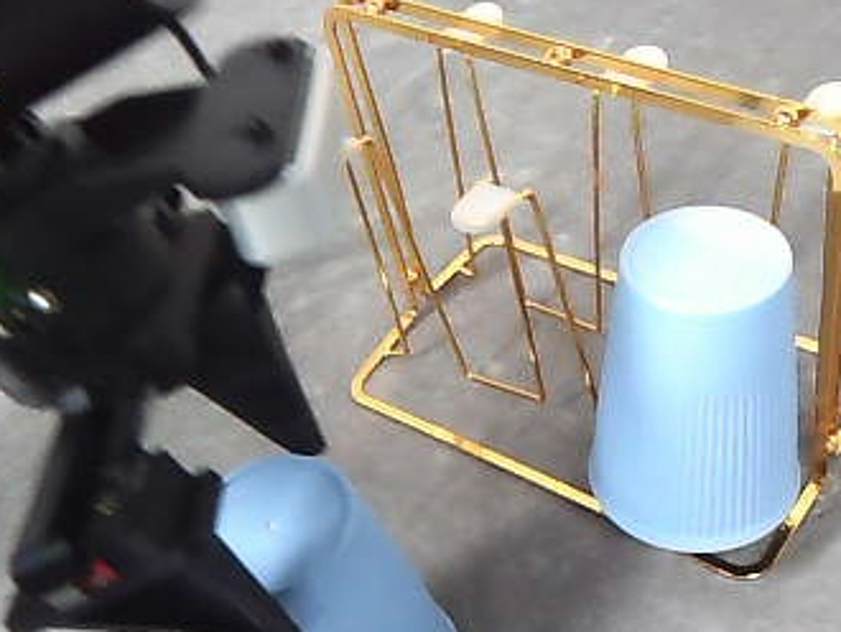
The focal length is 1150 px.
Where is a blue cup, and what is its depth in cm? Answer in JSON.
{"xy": [694, 449], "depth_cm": 39.8}
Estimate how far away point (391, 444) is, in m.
0.545
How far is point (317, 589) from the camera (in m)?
0.355
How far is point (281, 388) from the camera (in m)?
0.333
